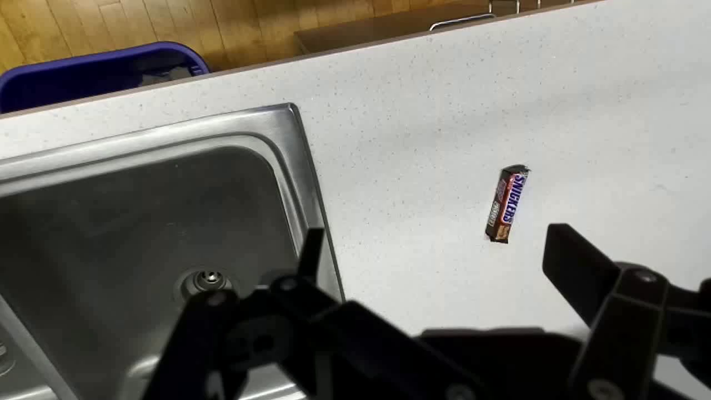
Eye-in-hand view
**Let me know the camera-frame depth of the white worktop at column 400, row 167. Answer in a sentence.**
In camera coordinates, the white worktop at column 400, row 167 has a depth of 53.3 centimetres.

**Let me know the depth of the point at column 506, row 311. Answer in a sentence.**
In camera coordinates, the point at column 506, row 311 has a depth of 69.3 centimetres.

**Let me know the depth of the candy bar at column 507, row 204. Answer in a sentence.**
In camera coordinates, the candy bar at column 507, row 204 has a depth of 56.7 centimetres.

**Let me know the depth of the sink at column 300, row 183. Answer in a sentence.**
In camera coordinates, the sink at column 300, row 183 has a depth of 51.0 centimetres.

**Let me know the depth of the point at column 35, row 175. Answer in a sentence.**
In camera coordinates, the point at column 35, row 175 has a depth of 44.7 centimetres.

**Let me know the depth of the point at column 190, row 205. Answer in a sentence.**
In camera coordinates, the point at column 190, row 205 has a depth of 63.0 centimetres.

